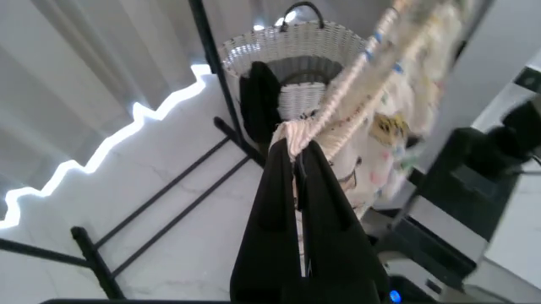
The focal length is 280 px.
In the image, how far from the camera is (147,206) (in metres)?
1.123

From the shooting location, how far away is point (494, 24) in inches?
22.07

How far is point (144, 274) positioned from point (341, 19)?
151.3cm

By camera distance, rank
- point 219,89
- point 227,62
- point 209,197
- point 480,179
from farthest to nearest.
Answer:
point 219,89 > point 209,197 > point 227,62 > point 480,179

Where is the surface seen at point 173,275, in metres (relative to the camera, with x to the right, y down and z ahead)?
(-0.339, 0.439, 0.981)

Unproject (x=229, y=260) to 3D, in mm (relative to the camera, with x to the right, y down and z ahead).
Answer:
(-140, 385, 986)

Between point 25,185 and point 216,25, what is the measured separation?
111.5 centimetres

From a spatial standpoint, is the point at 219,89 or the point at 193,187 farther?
the point at 219,89

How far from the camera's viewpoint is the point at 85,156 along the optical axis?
1246 millimetres

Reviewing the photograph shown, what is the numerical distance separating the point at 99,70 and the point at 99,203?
1.797 ft

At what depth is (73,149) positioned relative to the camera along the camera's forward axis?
120.2 centimetres

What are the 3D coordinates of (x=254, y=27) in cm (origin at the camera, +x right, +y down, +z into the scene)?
(-8.2, -71.0, 155.0)

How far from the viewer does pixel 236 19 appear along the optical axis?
1424 millimetres

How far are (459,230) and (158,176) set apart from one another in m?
1.084

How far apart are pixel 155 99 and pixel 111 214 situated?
57.6cm

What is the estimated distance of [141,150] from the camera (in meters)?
1.272

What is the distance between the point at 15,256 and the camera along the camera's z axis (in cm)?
105.4

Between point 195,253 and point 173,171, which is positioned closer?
point 195,253

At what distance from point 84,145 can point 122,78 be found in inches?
13.90

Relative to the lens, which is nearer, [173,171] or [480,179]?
[480,179]

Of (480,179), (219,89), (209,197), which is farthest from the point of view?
(219,89)

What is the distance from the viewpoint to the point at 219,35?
140.8cm

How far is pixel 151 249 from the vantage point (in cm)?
103.6
